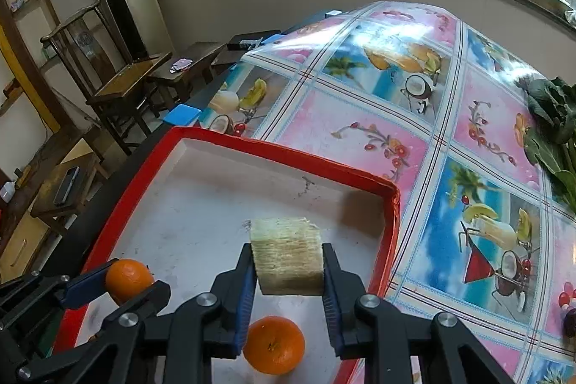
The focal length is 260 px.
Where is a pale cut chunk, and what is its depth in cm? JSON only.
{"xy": [285, 247], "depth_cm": 9.4}
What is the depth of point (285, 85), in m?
0.236
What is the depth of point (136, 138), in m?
1.429
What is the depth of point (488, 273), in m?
0.144
